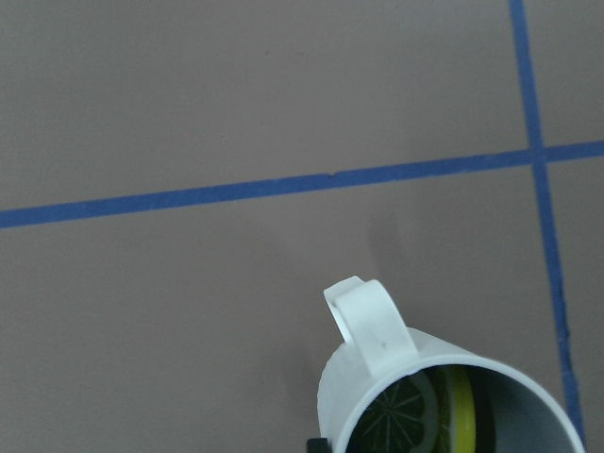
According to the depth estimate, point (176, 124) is 10 inches from the camera.
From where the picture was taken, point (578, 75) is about 11 inches away.
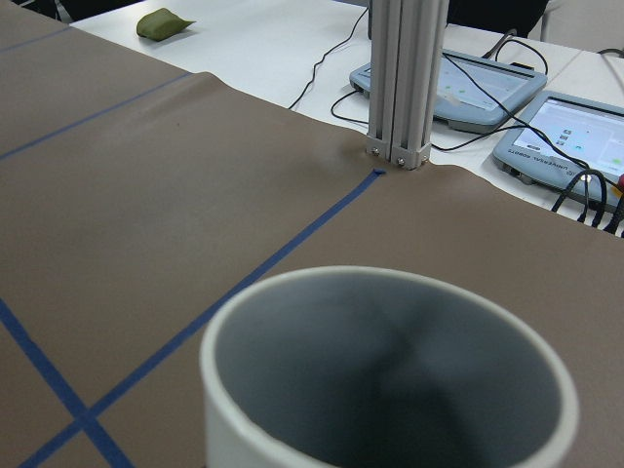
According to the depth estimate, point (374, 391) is 6 inches from the camera.
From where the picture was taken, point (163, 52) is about 43 inches away.
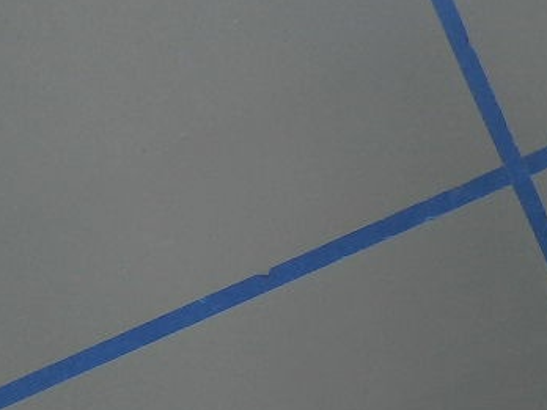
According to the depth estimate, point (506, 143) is 14 inches from the camera.
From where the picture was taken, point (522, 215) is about 14 inches away.
